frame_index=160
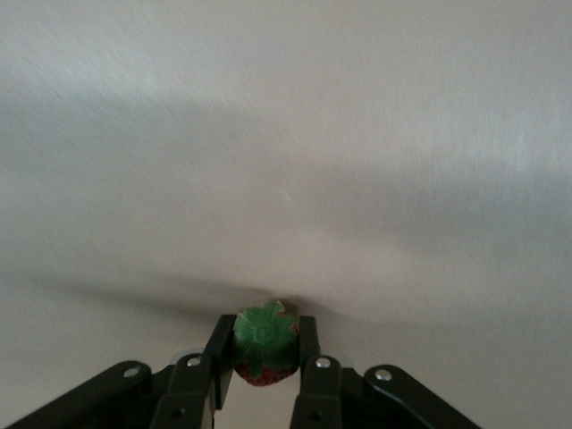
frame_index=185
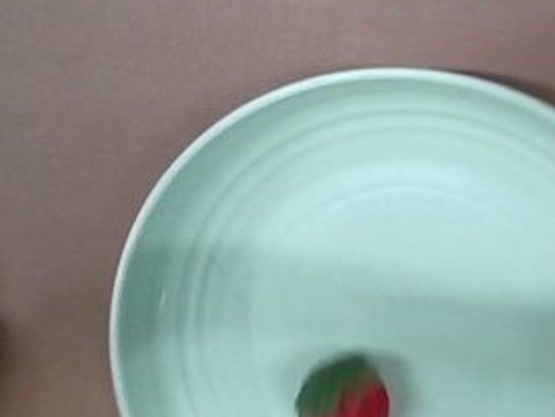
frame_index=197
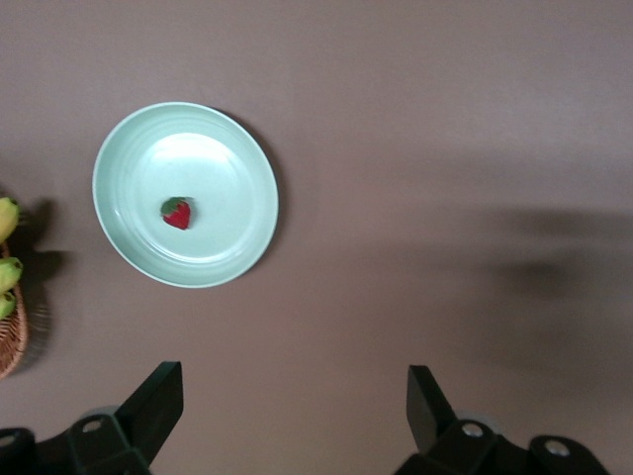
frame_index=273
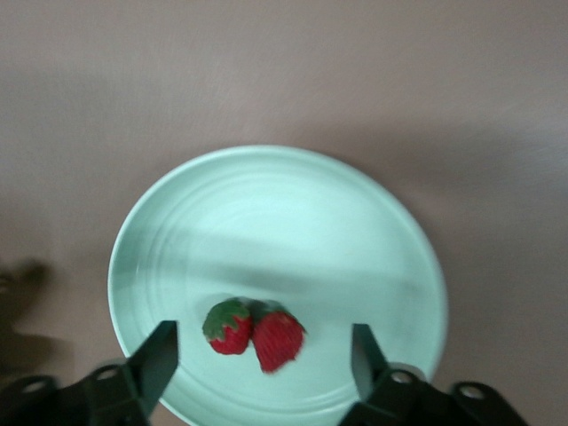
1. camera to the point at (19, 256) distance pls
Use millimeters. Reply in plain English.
Its depth is about 247 millimeters.
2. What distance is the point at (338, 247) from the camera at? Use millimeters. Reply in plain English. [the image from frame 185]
Close to 259 millimeters.
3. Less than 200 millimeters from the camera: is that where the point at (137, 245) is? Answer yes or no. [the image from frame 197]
no
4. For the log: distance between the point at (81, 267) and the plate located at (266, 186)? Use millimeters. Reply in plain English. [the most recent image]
About 150 millimeters apart.
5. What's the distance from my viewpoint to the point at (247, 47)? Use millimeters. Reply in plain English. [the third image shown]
Its depth is about 385 millimeters.
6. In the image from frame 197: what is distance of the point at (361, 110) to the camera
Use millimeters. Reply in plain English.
The point at (361, 110) sits about 396 millimeters away.
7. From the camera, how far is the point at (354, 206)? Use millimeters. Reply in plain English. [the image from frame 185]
About 253 millimeters from the camera.
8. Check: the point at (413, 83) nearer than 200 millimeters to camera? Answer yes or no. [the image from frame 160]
yes
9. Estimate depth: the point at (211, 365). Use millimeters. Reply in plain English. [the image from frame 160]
About 119 millimeters from the camera.
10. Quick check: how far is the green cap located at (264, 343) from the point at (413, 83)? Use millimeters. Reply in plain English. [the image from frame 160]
~117 millimeters
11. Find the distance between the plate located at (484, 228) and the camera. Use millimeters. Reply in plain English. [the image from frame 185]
Roughly 239 millimeters.
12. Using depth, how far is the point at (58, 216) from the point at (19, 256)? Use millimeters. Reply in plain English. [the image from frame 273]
The distance is about 48 millimeters.
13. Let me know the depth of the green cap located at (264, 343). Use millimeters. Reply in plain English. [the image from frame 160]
About 136 millimeters.
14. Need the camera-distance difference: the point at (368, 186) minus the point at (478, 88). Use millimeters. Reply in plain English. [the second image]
Around 37 millimeters deeper.
